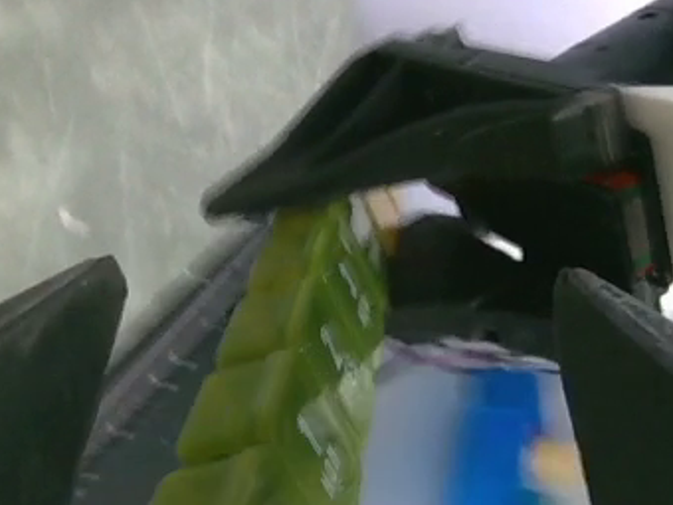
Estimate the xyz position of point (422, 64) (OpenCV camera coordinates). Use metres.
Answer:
(0.026, -0.057, 0.230)

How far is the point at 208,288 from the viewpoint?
1.644 feet

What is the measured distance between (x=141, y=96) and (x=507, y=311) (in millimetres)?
294

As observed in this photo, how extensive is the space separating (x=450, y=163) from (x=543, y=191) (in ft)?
0.114

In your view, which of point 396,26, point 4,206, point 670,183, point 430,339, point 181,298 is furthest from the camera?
point 396,26

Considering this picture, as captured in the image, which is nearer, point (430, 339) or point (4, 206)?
point (430, 339)

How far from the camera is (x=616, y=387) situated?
0.110 metres

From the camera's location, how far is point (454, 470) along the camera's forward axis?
2.927 ft

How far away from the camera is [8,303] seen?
0.392 ft

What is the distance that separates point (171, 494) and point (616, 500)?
0.088 meters

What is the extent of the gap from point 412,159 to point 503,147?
2.7cm

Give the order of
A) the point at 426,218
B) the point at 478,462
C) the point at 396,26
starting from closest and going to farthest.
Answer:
the point at 426,218
the point at 396,26
the point at 478,462

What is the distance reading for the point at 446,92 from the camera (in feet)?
0.743

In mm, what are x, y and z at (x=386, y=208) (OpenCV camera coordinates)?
(18, -16, 272)

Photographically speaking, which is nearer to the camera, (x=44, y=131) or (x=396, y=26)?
(x=44, y=131)

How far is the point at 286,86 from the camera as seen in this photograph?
600 mm

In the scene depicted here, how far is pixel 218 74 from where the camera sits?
519mm

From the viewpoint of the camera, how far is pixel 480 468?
89.8cm

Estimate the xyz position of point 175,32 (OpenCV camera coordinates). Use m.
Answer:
(-0.101, -0.138, 0.480)

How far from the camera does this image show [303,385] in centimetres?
17.5

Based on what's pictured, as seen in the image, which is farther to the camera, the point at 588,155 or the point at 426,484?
the point at 426,484

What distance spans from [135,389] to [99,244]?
0.084 metres

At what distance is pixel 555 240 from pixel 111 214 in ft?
0.883
